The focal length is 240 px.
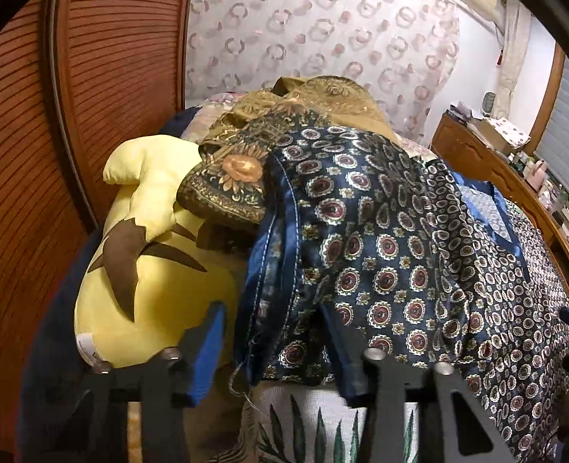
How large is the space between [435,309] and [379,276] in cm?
4.9

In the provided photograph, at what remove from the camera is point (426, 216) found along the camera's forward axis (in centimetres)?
17.0

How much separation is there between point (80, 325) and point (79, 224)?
17.63 inches

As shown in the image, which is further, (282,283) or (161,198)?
(161,198)

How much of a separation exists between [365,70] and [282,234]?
2.074m

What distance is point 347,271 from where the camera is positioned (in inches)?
4.89

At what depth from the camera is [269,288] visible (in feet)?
0.329

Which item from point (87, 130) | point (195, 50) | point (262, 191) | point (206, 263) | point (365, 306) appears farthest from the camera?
point (195, 50)

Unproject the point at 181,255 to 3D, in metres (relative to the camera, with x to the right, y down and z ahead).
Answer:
(-0.112, 0.025, 0.246)

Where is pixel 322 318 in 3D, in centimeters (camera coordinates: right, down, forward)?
(1.7, 3.7, 9.9)

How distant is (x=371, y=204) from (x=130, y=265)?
8.61 inches

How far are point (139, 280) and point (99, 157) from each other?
520mm

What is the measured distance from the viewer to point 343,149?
0.146m

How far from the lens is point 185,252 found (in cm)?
25.1

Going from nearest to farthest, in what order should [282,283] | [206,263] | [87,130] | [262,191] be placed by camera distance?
[282,283]
[262,191]
[206,263]
[87,130]

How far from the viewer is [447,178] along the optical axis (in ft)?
0.948

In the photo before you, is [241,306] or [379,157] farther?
[379,157]

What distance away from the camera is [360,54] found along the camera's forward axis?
1472mm

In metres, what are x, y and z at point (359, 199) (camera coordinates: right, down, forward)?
(0.040, -0.017, 0.123)

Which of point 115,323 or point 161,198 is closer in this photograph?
point 115,323

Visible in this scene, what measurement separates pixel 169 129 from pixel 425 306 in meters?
0.941

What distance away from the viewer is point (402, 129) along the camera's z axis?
187.9 cm

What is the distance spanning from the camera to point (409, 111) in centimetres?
175.2
